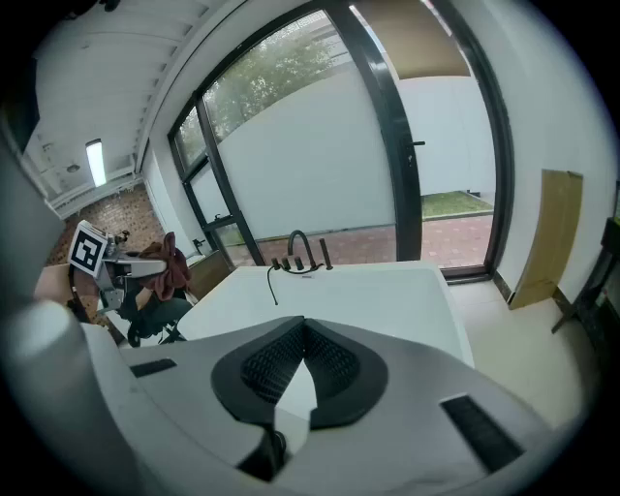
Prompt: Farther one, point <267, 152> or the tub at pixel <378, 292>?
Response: I think point <267, 152>.

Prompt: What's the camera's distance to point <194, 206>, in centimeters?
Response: It's roughly 182.3 cm from the lens.

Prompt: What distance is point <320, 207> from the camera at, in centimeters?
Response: Maybe 120.7 cm.

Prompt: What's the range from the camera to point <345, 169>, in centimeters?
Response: Roughly 98.2 cm from the viewpoint.

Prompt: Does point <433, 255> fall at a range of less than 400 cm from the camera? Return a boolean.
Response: true

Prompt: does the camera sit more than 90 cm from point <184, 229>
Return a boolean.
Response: true

